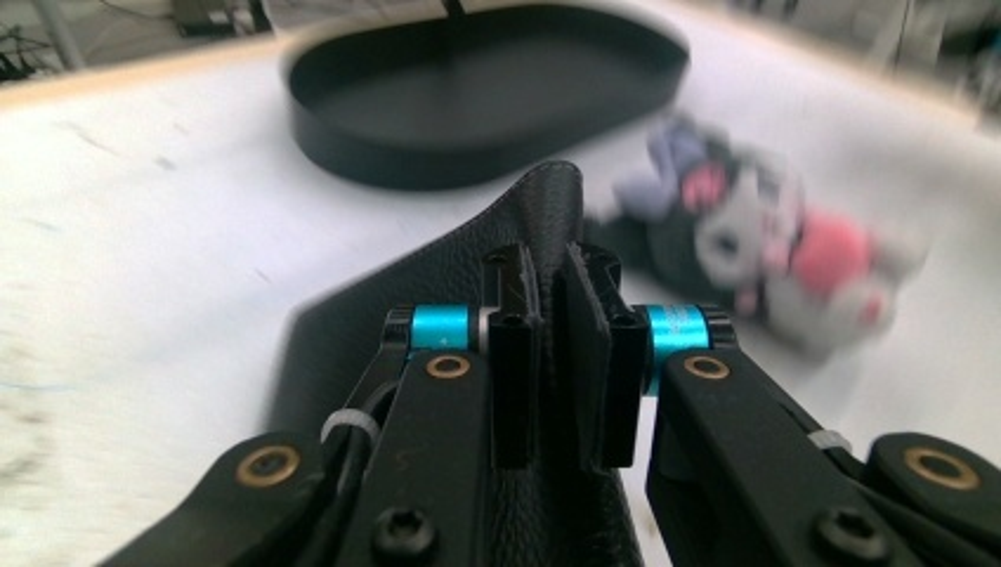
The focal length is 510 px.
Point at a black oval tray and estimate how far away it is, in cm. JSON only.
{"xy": [440, 100], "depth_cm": 33.8}
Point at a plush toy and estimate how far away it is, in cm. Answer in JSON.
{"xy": [718, 225], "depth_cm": 20.5}
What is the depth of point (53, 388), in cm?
16.9
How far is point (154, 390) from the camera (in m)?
0.172
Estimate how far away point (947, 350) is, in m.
0.230
